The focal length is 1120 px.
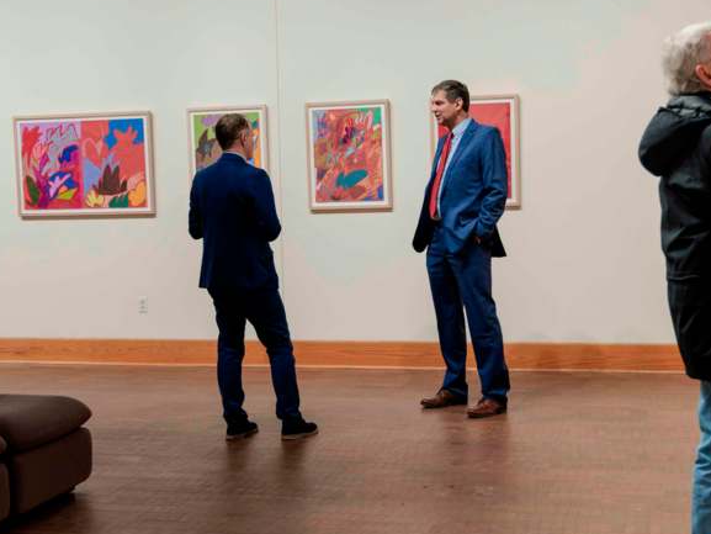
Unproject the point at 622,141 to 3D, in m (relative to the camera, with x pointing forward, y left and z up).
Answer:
(7.89, -1.88, 0.88)

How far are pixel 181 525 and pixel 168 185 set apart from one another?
14.8ft

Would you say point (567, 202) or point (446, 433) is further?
point (567, 202)

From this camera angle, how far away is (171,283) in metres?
8.76

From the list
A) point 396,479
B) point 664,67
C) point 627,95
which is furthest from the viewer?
point 627,95

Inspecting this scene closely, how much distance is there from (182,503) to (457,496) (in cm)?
120

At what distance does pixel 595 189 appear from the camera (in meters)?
7.96

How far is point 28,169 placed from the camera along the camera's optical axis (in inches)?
352

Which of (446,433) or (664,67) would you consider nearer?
(664,67)

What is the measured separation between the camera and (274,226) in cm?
590

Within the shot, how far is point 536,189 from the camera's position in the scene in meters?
8.06

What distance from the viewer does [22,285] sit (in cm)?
907

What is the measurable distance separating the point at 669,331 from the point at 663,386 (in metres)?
0.67

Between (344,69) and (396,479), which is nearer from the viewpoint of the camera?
(396,479)

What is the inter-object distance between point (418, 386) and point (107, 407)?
6.71 feet

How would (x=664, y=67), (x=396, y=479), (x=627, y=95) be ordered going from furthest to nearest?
1. (x=627, y=95)
2. (x=396, y=479)
3. (x=664, y=67)

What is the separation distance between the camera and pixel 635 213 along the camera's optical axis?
7.93 metres

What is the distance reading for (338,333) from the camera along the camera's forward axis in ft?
27.9

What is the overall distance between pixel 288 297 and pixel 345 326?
49 centimetres

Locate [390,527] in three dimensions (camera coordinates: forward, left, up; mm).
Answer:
(4476, -137, -1033)

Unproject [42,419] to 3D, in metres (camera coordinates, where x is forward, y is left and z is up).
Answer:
(4.79, 1.34, -0.65)

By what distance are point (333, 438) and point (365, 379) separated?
186 centimetres

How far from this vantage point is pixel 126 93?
8.72 m
